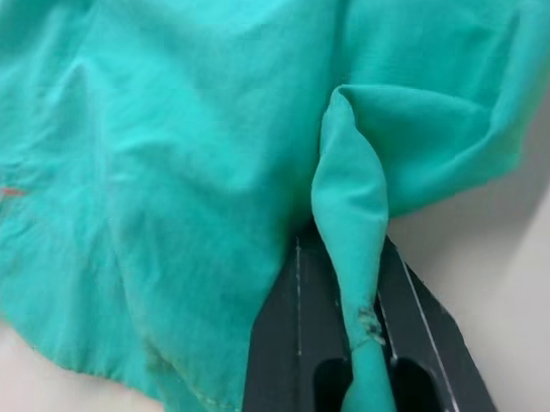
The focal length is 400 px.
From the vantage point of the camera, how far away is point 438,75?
3.21 inches

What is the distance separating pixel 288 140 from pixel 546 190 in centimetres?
5.4

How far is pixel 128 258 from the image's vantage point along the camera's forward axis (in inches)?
3.59

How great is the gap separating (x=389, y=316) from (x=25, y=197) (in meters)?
0.149

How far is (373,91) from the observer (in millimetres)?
78

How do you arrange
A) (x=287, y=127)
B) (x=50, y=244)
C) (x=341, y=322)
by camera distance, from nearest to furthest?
(x=341, y=322) → (x=287, y=127) → (x=50, y=244)

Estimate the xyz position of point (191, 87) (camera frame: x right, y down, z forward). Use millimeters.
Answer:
(-22, -31, 105)

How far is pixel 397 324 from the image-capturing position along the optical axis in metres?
0.060

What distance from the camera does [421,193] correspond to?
0.081 m

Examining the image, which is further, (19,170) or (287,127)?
(19,170)

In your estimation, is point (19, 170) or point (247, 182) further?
point (19, 170)

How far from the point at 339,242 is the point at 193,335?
0.036 metres

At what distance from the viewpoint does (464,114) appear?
7.5 centimetres

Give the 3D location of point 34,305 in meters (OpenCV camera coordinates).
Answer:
(-0.082, 0.034, 0.139)

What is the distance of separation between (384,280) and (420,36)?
0.172 ft

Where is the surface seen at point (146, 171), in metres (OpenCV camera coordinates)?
(-0.031, -0.008, 0.096)

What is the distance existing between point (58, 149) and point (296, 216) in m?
0.115

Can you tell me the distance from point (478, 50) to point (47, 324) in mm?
147

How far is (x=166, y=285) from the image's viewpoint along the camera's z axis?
0.282ft

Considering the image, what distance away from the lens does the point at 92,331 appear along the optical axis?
12.1cm

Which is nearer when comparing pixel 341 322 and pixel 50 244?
pixel 341 322

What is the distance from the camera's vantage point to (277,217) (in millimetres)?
84

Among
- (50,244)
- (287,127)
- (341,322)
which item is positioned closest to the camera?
(341,322)
